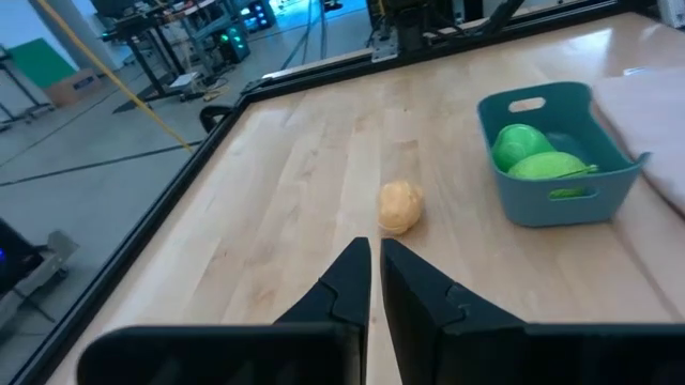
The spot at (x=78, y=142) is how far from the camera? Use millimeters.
approx. 3985 millimeters
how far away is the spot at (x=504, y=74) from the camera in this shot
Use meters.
approx. 0.528 meters
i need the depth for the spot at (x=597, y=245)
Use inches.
approx. 10.3 inches
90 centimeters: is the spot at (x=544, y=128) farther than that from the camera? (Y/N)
N
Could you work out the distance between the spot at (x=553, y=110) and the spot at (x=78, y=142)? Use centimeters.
approx. 494.5 centimeters
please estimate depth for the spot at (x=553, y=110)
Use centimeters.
approx. 35.5 centimeters
